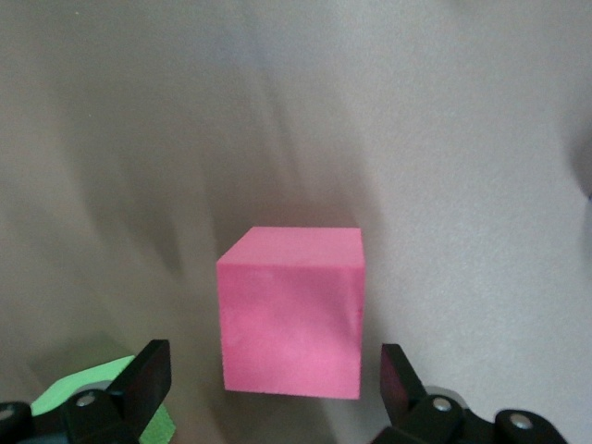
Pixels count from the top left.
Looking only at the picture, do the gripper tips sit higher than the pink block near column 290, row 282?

no

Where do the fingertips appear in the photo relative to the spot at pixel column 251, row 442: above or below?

above

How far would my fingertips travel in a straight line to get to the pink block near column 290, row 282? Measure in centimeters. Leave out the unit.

4.6

